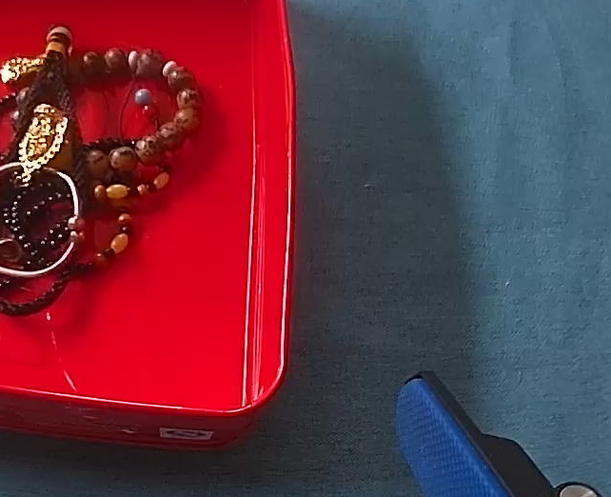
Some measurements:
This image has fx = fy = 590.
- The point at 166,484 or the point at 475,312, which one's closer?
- the point at 166,484
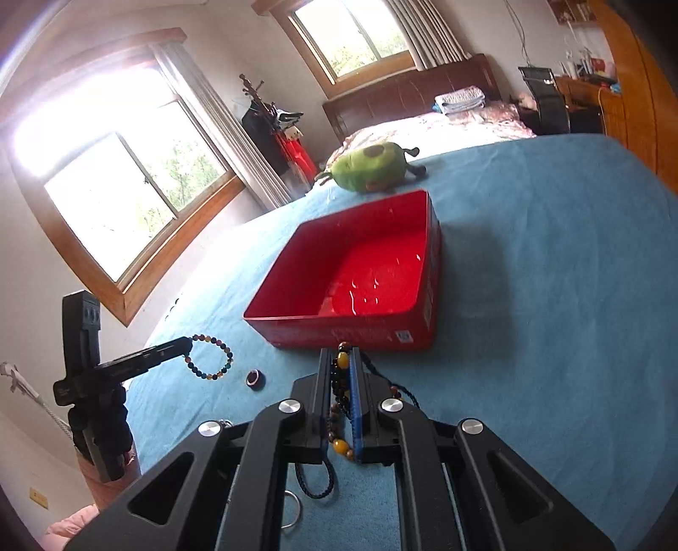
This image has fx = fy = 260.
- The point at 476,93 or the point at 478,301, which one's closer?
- the point at 478,301
